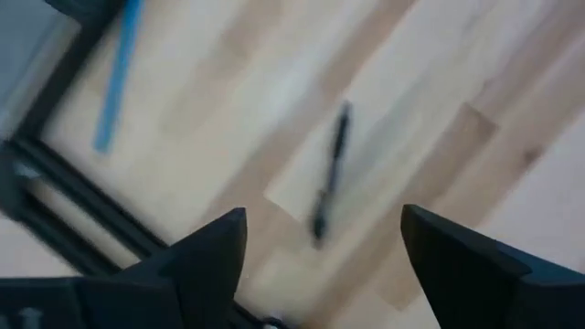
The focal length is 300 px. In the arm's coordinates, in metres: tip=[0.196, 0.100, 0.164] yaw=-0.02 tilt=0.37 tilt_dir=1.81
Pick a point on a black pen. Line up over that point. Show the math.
Black pen: pixel (330, 174)
Going straight down, the gripper lands at: (324, 188)
Error right in the image ≈ 0.006 m
Error up in the image ≈ 0.014 m
Image right, in the arm's axes = (cos(yaw), sin(yaw)) = (cos(-0.02), sin(-0.02)) = (1.000, -0.020)
Image up, in the arm's axes = (-sin(yaw), cos(yaw)) = (0.020, 1.000)
Move = error right × image right + error up × image up = 0.006 × (1.000, -0.020) + 0.014 × (0.020, 1.000) = (0.006, 0.014) m
Target = tip + move = (0.196, 0.100) + (0.006, 0.014) = (0.202, 0.114) m
Distance to move = √(0.006² + 0.014²) = 0.015 m
Lined up before moving (within 0.02 m)? 0.015 < 0.02, so yes
